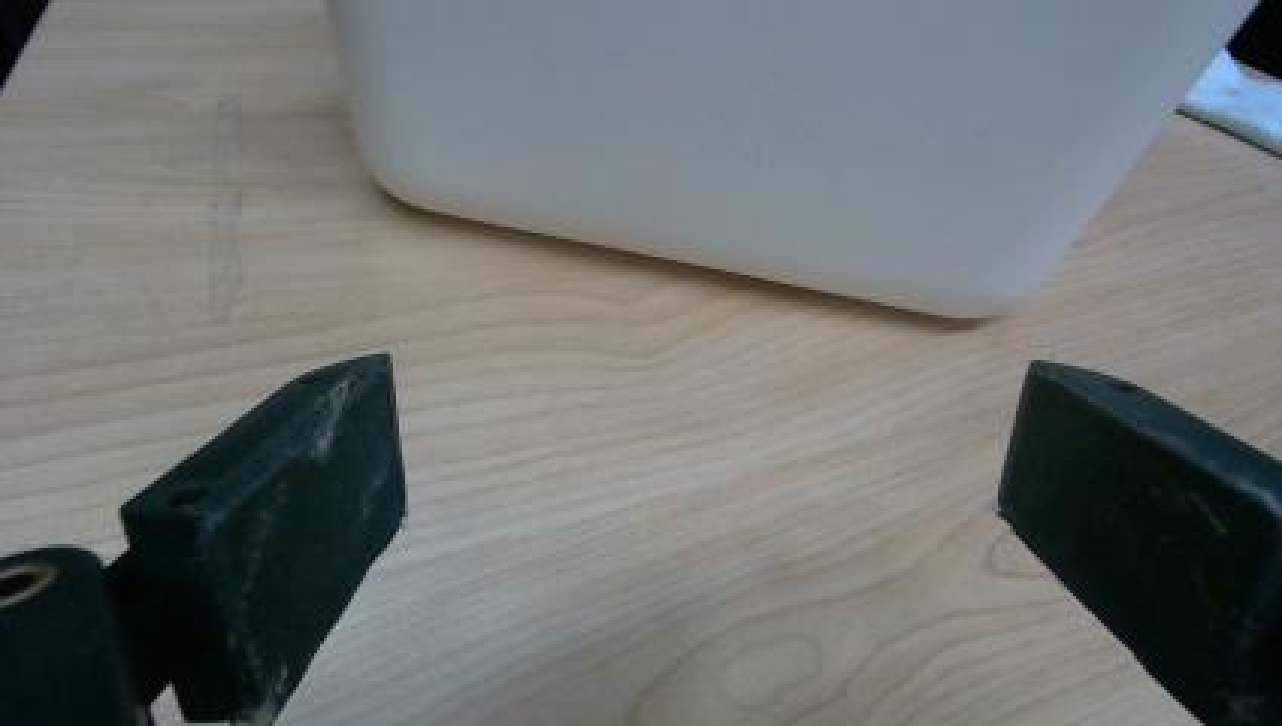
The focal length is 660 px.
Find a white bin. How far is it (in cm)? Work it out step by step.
Position in the image: (787, 137)
Edges: (364, 158), (1135, 158)
Apparent span = 1135 - 364 = 771 px
True span: about 23.2 cm
Distance = focal length * true span / apparent span = 660 * 23.2 / 771 = 19.9 cm
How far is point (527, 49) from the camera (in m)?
0.179
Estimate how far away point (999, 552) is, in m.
0.169
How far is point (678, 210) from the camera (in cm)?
20.7
